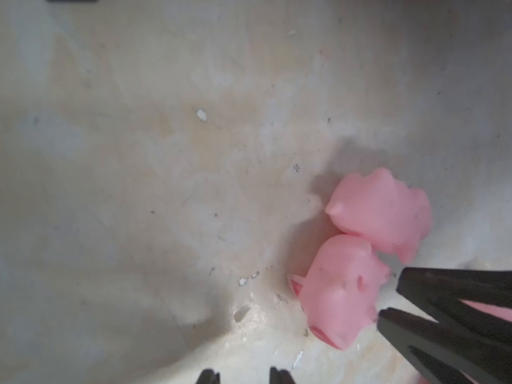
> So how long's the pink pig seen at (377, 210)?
4 cm
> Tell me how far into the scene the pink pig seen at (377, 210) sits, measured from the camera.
10 cm
